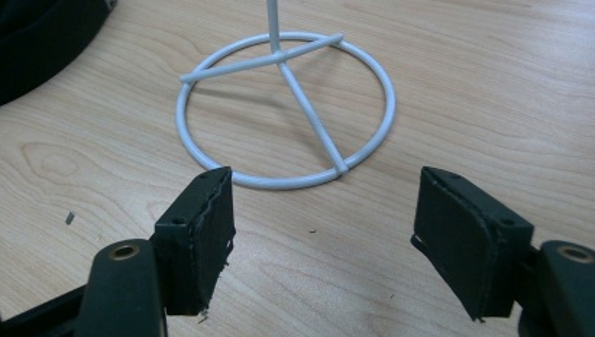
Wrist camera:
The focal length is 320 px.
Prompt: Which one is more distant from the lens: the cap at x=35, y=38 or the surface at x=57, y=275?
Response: The cap at x=35, y=38

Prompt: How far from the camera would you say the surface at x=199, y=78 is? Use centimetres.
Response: 20.2 cm

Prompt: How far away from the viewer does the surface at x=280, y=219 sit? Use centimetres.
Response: 15.4 cm

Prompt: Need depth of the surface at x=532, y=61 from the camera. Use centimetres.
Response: 21.5 cm

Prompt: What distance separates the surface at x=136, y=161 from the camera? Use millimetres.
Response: 177 mm

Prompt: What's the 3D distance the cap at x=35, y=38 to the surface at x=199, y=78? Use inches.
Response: 4.6 in

